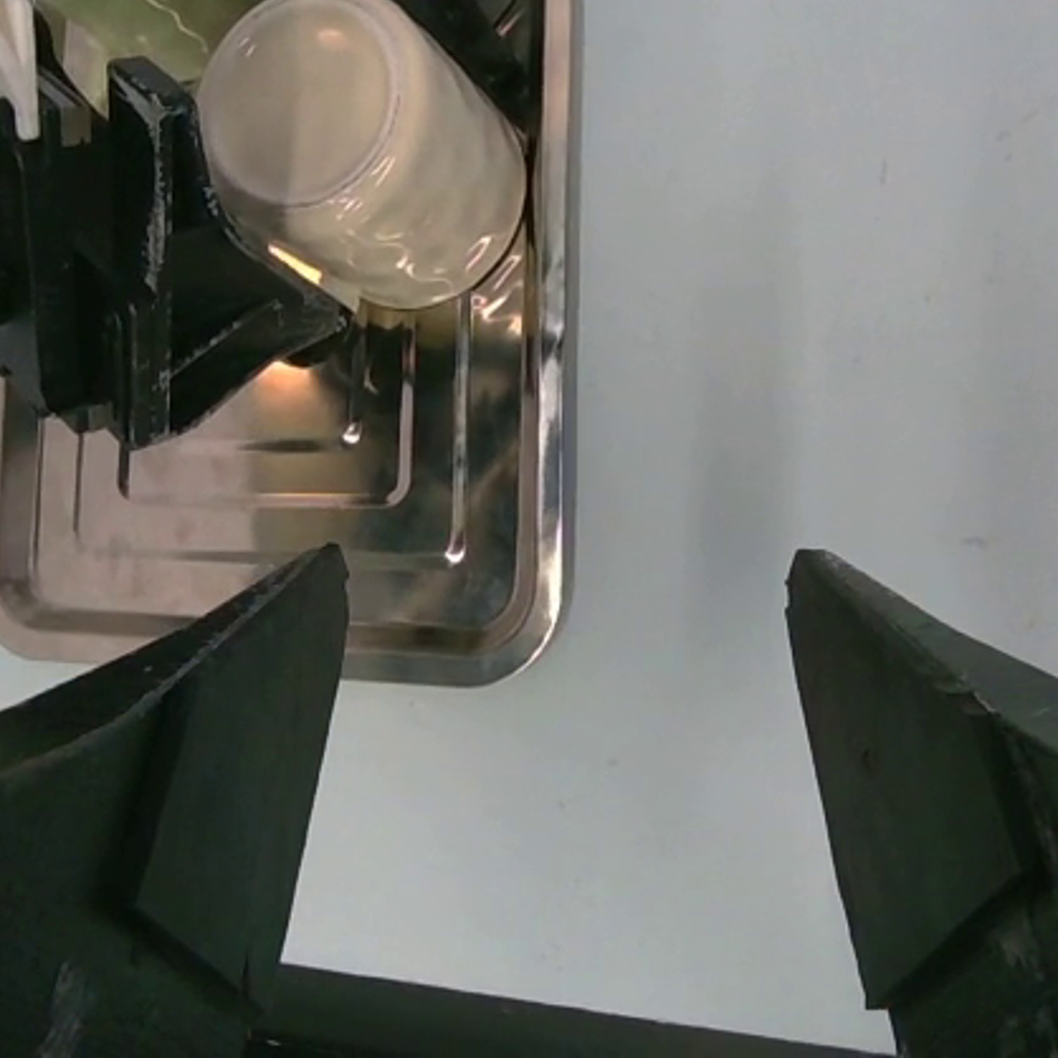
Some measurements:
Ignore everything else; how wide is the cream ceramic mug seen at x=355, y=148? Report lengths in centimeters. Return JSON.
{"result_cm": 7.8}
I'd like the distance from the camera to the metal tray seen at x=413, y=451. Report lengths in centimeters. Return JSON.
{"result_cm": 37.3}
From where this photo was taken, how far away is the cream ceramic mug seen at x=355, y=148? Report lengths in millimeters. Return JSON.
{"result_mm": 293}
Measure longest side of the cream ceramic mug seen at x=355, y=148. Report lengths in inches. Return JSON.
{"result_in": 4.5}
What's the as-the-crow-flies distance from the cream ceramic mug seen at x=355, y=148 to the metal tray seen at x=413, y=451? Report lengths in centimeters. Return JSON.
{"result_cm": 12.0}
